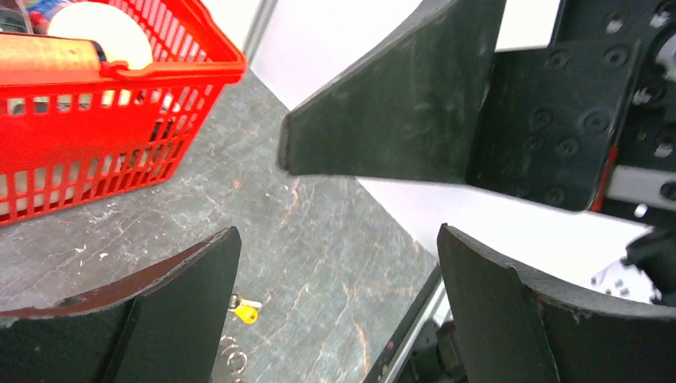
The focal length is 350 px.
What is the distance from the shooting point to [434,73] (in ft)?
0.33

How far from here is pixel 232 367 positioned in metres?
0.42

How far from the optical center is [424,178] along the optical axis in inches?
4.29

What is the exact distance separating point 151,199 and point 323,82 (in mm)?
478

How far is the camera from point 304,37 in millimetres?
799

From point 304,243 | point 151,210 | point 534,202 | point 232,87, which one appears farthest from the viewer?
point 232,87

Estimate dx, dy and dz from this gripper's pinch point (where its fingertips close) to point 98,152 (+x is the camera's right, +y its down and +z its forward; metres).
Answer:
(-0.265, -0.062, 0.222)

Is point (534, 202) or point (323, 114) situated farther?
point (534, 202)

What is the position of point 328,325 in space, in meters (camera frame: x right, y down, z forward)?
(-0.023, 0.202, 0.521)

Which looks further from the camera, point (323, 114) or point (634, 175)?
point (634, 175)

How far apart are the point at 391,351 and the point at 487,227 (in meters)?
0.34

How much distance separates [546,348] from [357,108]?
0.07m

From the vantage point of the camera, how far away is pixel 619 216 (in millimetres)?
105

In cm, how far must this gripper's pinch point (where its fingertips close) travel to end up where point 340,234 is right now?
51.2

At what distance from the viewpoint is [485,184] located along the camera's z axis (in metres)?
0.12

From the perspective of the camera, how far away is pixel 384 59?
87mm

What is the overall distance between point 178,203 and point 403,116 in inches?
19.65

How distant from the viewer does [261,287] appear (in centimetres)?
50.3

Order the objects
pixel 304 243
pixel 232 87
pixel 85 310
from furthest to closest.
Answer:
pixel 232 87, pixel 304 243, pixel 85 310

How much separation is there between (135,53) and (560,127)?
50.7 centimetres

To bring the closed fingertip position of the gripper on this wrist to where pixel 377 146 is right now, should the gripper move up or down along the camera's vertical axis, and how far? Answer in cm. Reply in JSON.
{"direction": "up", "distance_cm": 3.1}

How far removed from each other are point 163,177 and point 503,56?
50.5 cm

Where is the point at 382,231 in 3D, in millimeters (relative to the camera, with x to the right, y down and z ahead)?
(82, 83, 727)

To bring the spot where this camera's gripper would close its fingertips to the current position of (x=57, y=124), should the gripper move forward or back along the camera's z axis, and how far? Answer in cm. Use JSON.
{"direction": "forward", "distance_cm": 15.8}

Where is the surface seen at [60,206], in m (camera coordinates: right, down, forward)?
(-0.340, 0.017, 0.409)

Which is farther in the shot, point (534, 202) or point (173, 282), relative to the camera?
point (534, 202)

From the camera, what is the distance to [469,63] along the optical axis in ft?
0.35
